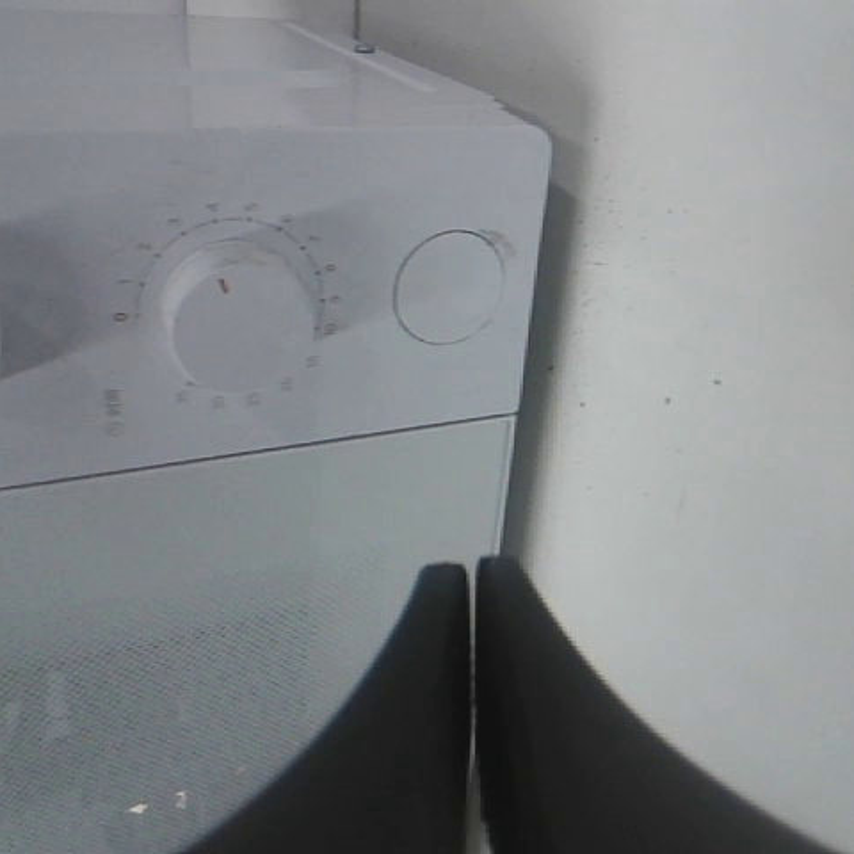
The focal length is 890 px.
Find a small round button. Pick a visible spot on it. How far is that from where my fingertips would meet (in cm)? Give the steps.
Where the fingertips would meet: at (455, 627), depth: about 12.0 cm
Small round button: at (449, 283), depth: about 25.0 cm
Ahead = object depth - fingertip depth = 25.0 - 12.0 = 13.0 cm
Right of the fingertips: about -0.1 cm
Down from the fingertips: about -6.3 cm
Total distance = sqrt(ahead^2 + right^2 + down^2) = sqrt(13.0^2 + (-0.1)^2 + (-6.3)^2) = 14.4 cm
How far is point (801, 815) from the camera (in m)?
0.189
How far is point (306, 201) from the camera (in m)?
0.226
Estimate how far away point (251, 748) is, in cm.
31.5
